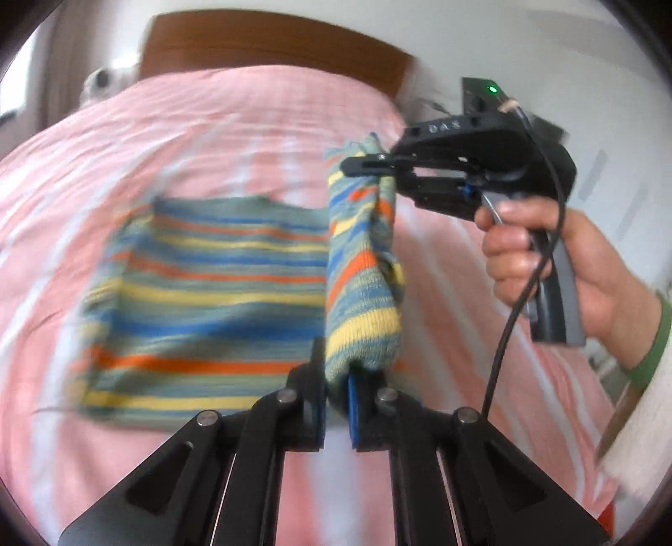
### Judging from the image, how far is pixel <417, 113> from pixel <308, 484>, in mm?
1957 millimeters

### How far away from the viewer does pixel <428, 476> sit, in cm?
4.2 centimeters

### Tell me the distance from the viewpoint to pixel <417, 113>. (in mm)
1478 millimeters

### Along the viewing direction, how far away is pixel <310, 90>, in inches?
40.9 inches

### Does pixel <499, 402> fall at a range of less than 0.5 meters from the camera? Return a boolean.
true

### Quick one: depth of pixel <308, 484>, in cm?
11.4 centimeters

